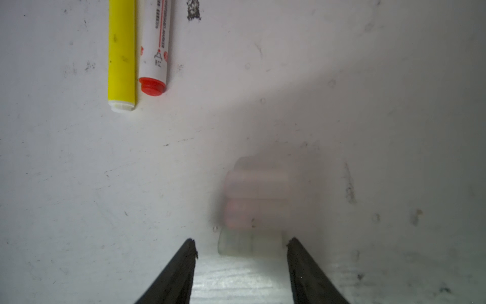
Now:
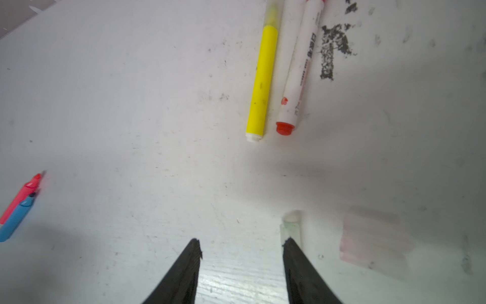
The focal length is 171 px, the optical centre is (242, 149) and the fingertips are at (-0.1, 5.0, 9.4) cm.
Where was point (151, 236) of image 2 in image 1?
[33, 262]
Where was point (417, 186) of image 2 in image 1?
[295, 121]
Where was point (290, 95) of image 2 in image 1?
[146, 42]
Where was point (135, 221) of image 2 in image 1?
[12, 248]
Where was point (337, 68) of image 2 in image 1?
[202, 5]
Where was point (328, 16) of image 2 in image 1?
out of view
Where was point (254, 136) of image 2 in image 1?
[119, 103]
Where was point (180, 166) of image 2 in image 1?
[53, 165]
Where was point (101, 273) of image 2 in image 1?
out of view
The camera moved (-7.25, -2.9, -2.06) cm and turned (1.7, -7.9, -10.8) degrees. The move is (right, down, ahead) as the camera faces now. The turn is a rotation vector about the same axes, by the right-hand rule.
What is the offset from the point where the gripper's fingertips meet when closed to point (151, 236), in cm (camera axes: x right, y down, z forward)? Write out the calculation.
Match in image 1: (33, 262)
Lens distortion: small
Corrected for the turn = (33, 262) rotated by (-1.7, 7.9, 10.8) degrees = (66, 218)
Parallax in x = 66 - 151 = -85 px
Pixels from centre = 66 - 242 = -176 px
Depth = (focal length * move right - pixels from centre * move ahead) / parallax = (171 * (-7.25) - (-176) * (-2.06)) / (-85) = (-1239.75 - 362.56) / (-85) = -1602.31 / (-85) = 18.9 cm
Right of the camera ≈ -10.2 cm
Down from the camera ≈ 9.0 cm
From the fingertips = (right, down, depth) - fingertips = (-10.2, 9.0, 18.9) - (-0.1, 5.0, 9.4) = (-10.1, 4.0, 9.5) cm
Between the fingers? no
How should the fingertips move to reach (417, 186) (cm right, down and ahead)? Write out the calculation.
Match in image 1: (295, 121)
Lens distortion: small
Corrected for the turn = (295, 121) rotated by (-1.7, 7.9, 10.8) degrees = (326, 138)
Parallax in x = 326 - 417 = -91 px
Pixels from centre = 326 - 242 = 84 px
Depth = (focal length * move right - pixels from centre * move ahead) / parallax = (171 * (-7.25) - 84 * (-2.06)) / (-91) = (-1239.75 - (-173.04)) / (-91) = -1066.71 / (-91) = 11.7 cm
Right of the camera ≈ 12.0 cm
Down from the camera ≈ 2.4 cm
From the fingertips = (right, down, depth) - fingertips = (12.0, 2.4, 11.7) - (-0.1, 5.0, 9.4) = (12.1, -2.6, 2.3) cm
Between the fingers? no
